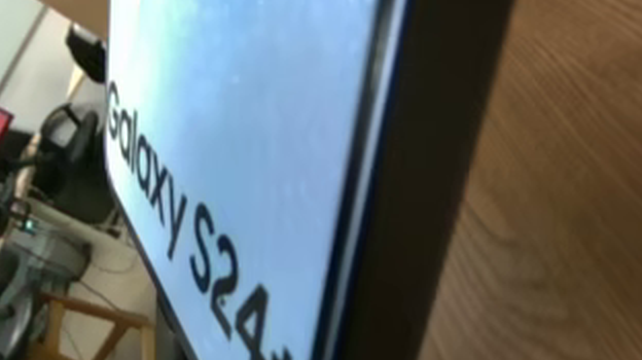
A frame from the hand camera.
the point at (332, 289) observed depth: 4 centimeters
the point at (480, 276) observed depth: 43 centimeters
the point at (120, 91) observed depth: 9 centimeters
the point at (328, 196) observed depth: 4 centimeters
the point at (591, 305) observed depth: 37 centimeters
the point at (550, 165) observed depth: 44 centimeters
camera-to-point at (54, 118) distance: 367 centimeters
